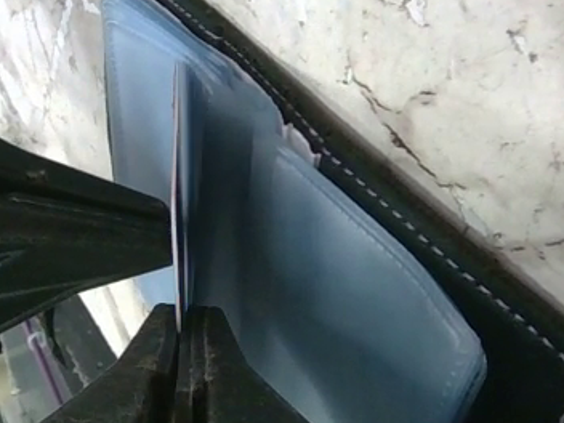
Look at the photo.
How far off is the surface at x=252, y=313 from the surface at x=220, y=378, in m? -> 0.06m
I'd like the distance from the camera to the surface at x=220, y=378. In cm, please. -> 10cm
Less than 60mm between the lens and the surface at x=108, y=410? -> no
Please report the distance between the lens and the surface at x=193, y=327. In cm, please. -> 12cm
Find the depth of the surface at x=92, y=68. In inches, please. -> 9in
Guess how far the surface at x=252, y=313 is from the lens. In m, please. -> 0.16m
